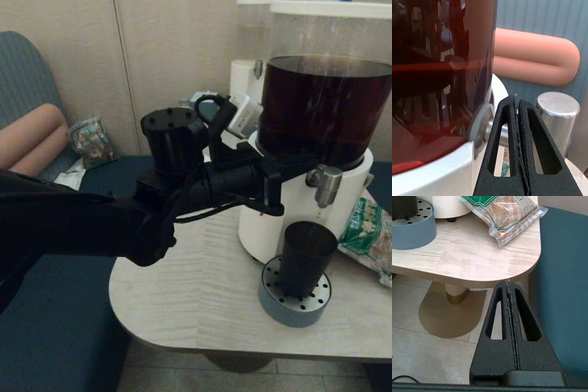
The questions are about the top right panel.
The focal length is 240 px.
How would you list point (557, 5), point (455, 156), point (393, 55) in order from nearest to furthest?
point (393, 55)
point (455, 156)
point (557, 5)

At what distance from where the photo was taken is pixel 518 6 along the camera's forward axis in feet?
3.379

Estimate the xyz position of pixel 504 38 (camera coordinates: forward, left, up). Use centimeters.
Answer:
(107.4, -6.3, 26.2)

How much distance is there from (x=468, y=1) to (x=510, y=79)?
42.21 inches

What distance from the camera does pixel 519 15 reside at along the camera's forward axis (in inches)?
41.27

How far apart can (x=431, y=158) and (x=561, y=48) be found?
99.4 centimetres

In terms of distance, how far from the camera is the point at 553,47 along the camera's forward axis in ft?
3.410

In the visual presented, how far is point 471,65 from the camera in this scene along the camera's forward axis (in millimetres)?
137

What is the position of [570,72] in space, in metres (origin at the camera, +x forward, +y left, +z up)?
(1.069, -0.357, 0.111)

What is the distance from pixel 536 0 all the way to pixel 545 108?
95.1cm

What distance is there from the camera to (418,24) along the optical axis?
10.8cm

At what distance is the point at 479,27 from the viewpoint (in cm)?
13.4

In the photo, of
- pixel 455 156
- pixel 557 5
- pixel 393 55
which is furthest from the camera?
pixel 557 5

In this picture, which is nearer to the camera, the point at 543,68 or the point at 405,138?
the point at 405,138

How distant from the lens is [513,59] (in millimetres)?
1105

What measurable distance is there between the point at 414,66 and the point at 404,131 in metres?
0.036

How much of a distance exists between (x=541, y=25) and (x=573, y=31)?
5.34 inches

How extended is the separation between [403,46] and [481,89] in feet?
0.187

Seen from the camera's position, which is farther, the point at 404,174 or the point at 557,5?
the point at 557,5

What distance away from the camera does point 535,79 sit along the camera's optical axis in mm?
1119

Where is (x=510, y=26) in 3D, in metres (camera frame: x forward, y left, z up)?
(1.081, -0.091, 0.316)

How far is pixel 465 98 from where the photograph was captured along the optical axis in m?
0.140

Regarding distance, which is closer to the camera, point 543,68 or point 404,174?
point 404,174
